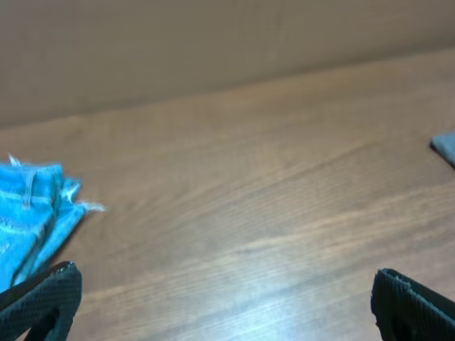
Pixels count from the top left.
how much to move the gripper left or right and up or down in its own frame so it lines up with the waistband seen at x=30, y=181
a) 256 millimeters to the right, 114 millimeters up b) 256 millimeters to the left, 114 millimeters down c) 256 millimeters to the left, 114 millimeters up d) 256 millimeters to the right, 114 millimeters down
b

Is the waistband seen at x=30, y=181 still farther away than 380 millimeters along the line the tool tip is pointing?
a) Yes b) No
b

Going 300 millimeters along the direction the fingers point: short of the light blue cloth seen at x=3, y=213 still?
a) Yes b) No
b

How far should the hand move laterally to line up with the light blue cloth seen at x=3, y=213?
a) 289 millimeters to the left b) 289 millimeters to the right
a

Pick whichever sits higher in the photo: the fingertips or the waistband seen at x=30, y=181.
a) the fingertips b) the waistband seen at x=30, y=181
b

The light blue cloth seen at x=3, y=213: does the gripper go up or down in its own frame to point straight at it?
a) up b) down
b

